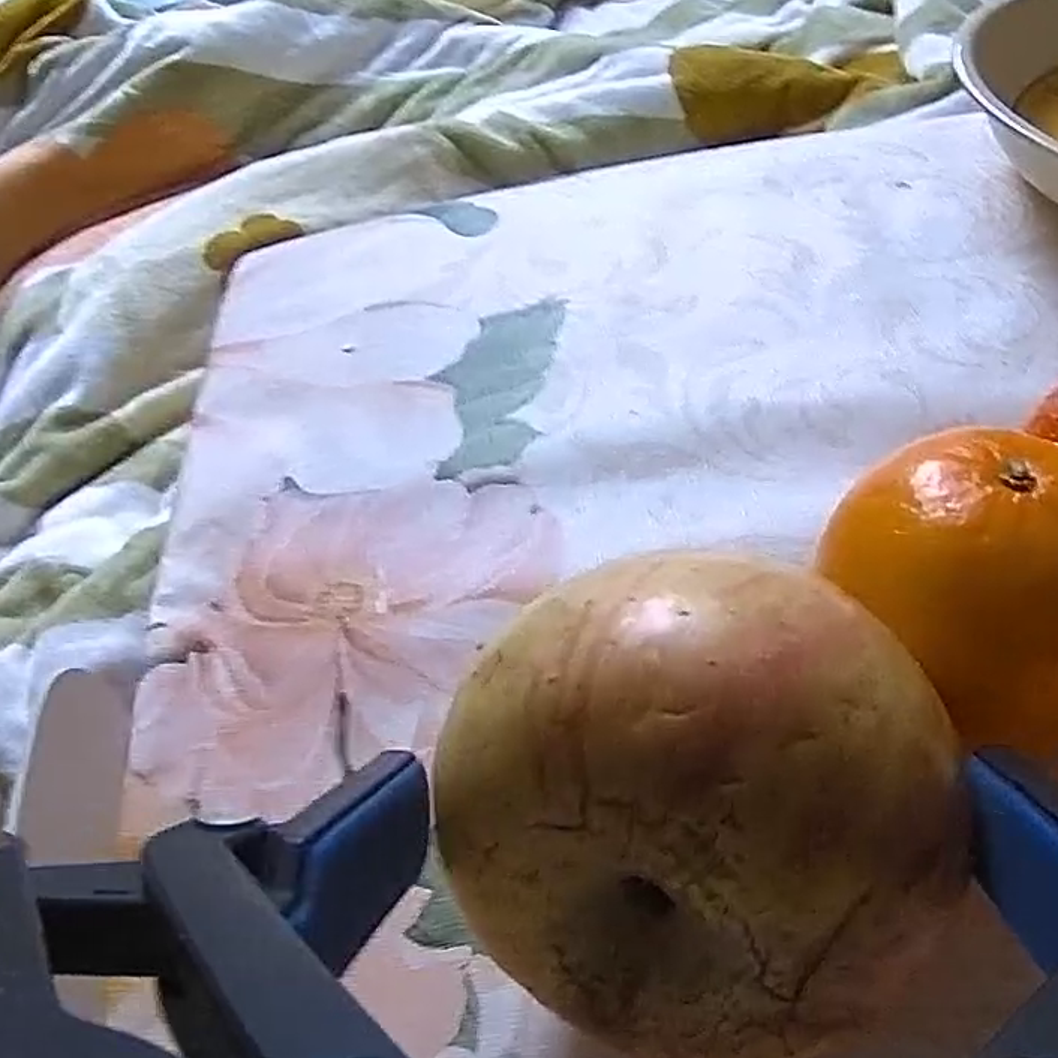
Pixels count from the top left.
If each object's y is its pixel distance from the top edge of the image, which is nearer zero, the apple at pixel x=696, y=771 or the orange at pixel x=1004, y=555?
the orange
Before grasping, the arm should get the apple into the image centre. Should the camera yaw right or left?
right
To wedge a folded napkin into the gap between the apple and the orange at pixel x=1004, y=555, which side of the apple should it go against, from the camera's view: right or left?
right
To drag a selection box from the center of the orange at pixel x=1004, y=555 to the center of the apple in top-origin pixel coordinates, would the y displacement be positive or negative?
positive
